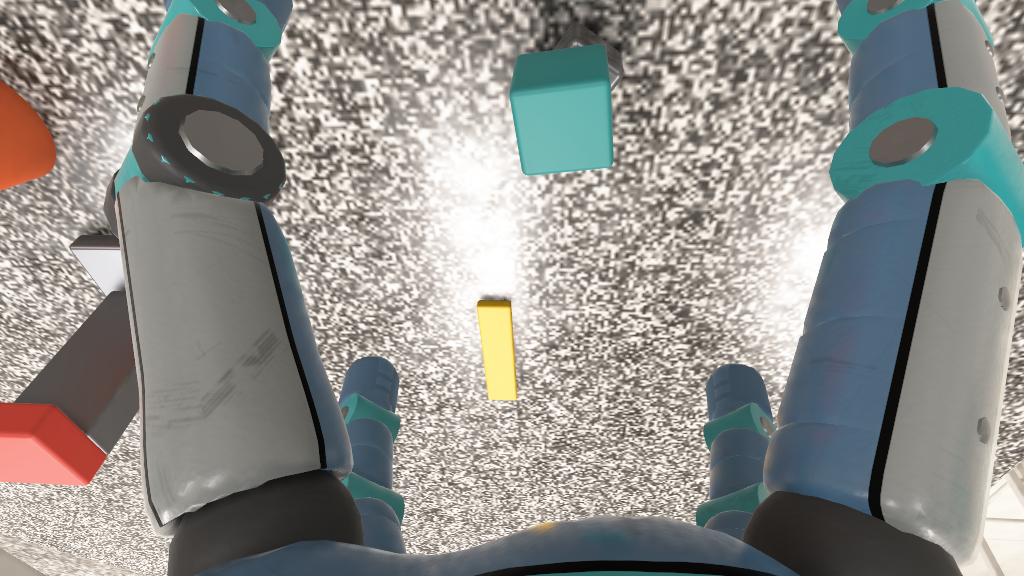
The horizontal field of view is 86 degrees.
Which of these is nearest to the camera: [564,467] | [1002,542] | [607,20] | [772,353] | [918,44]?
[918,44]

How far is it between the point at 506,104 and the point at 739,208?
14.8cm

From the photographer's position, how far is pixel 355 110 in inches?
11.71

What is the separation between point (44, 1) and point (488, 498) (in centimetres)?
53.1

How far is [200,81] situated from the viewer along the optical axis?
65 mm

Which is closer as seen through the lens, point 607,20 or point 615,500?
point 607,20

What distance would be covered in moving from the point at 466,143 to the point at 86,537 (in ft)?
2.778

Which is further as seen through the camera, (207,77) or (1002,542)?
(1002,542)

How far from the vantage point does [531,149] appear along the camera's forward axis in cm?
23.2

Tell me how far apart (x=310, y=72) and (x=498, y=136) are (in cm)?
10.2

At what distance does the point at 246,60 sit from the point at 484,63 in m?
0.220

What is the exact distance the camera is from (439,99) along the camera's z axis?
290 mm

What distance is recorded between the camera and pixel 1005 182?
0.174 ft

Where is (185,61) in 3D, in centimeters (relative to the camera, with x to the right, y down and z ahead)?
(-3.9, -2.7, 6.6)

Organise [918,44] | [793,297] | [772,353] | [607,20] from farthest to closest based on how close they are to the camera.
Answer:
[772,353] → [793,297] → [607,20] → [918,44]

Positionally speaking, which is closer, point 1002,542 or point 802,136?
point 802,136

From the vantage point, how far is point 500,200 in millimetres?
330

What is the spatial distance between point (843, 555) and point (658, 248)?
0.316 m

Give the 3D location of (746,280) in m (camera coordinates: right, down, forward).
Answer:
(0.153, -0.005, 0.358)

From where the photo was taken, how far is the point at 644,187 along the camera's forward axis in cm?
31.7

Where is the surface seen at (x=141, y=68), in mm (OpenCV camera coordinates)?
(-195, -116, 290)

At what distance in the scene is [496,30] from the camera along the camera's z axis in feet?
0.865

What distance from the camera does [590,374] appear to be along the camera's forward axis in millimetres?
437
